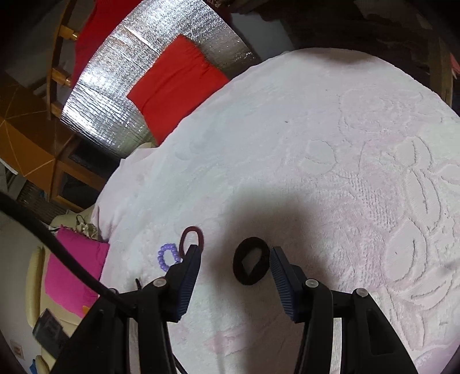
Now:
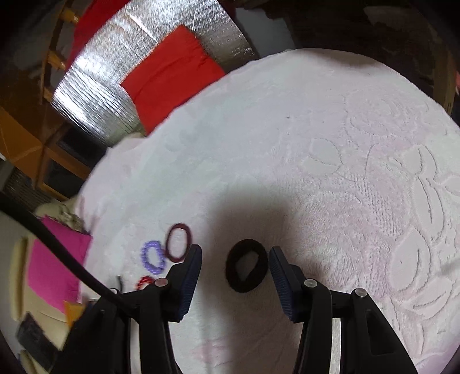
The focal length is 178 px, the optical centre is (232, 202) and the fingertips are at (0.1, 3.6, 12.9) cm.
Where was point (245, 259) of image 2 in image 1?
[250, 255]
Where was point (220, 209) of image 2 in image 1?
[228, 211]
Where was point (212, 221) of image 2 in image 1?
[222, 222]
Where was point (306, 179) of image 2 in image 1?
[304, 178]
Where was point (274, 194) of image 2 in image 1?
[276, 195]
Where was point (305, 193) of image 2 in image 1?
[303, 192]
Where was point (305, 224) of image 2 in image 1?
[303, 221]
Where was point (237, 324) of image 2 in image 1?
[246, 314]
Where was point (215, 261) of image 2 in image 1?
[224, 258]
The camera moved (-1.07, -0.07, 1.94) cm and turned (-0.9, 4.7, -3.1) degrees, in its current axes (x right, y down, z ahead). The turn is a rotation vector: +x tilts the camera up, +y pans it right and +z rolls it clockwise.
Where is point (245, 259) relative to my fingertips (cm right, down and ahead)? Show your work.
Match in image 1: (250, 255)
Lens distortion: small
Without the rotation = (250, 255) rotated by (0.9, -4.7, 3.1) degrees = (233, 252)
Shift in x = 233 - 245 = -12 px
Pixels from centre = 233 - 232 = 1 px
Depth = (focal length × move right - pixels from centre × move ahead) / shift = (178 × (-1.07) - 1 × 1.94) / (-12) = (-190.46 - 1.94) / (-12) = -192.4 / (-12) = 16.0 cm
Right of the camera ≈ 1.2 cm
Down from the camera ≈ 5.3 cm
Offset = (right, down, depth) - fingertips = (1.2, 5.3, 16.0) - (0.1, 3.6, 12.9) = (1.1, 1.7, 3.1) cm
Between the fingers? no
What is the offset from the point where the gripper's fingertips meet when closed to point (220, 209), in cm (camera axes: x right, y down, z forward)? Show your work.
Match in image 1: (228, 211)
Lens distortion: small
Without the rotation = (228, 211) rotated by (0.9, -4.7, 3.1) degrees = (213, 208)
Shift in x = 213 - 220 = -7 px, too small to triangulate
Depth by eye ≈ 20.6 cm
Right of the camera = (x - centre x) × depth / focal length = (220 - 232) × 20.6 / 178 = -1.4 cm
Down from the camera = (y - centre y) × depth / focal length = (209 - 202) × 20.6 / 178 = 0.8 cm
Offset = (right, down, depth) - fingertips = (-1.4, 0.8, 20.6) - (0.1, 3.6, 12.9) = (-1.5, -2.8, 7.7) cm
Between the fingers? no
